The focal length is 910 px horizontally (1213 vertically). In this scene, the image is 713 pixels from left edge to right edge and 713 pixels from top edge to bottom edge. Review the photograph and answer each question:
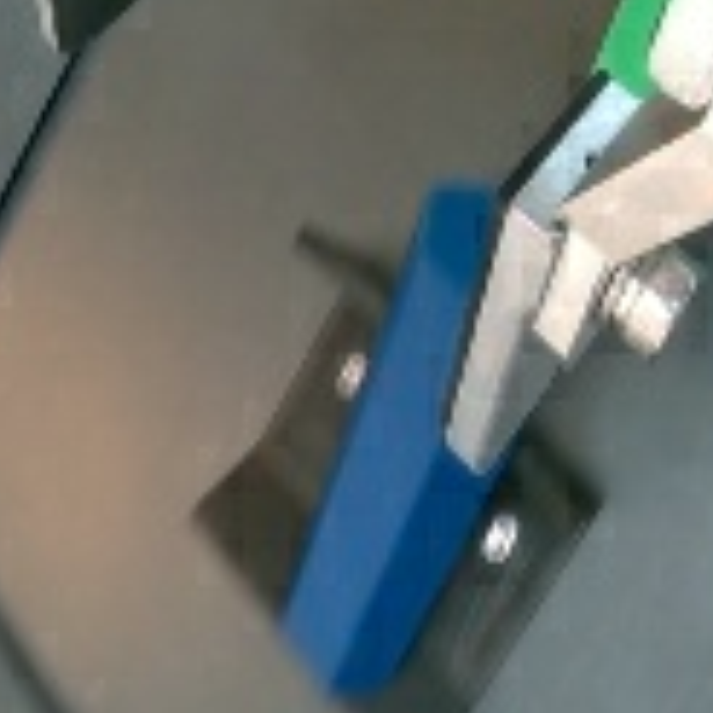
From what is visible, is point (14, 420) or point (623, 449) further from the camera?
point (14, 420)

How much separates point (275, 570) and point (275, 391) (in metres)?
0.064

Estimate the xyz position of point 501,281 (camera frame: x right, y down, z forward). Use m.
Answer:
(0.018, -0.007, 0.118)

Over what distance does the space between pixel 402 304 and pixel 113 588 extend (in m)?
0.229

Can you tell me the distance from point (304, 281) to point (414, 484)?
0.454 feet

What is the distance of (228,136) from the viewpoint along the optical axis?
41.2 centimetres

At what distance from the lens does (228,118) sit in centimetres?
41.2

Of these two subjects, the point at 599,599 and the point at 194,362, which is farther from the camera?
the point at 194,362

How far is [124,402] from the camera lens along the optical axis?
0.424m

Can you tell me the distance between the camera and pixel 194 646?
1.340ft

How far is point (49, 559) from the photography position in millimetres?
435

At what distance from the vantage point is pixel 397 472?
28.0cm

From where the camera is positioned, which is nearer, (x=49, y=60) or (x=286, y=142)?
(x=286, y=142)

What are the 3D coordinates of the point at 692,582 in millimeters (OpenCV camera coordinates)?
(120, 62, 348)

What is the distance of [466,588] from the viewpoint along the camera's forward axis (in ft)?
1.198

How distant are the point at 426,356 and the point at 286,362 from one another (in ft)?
0.491

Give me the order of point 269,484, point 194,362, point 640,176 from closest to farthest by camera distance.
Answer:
point 640,176 → point 269,484 → point 194,362

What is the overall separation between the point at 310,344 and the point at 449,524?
122 mm

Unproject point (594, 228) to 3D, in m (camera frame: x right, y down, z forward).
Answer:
(0.026, -0.011, 0.107)

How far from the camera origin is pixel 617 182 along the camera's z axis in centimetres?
10.4

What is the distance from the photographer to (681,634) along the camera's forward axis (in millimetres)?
348

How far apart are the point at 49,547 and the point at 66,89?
0.173 m

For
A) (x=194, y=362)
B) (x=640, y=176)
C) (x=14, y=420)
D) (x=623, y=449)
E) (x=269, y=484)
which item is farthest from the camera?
(x=14, y=420)
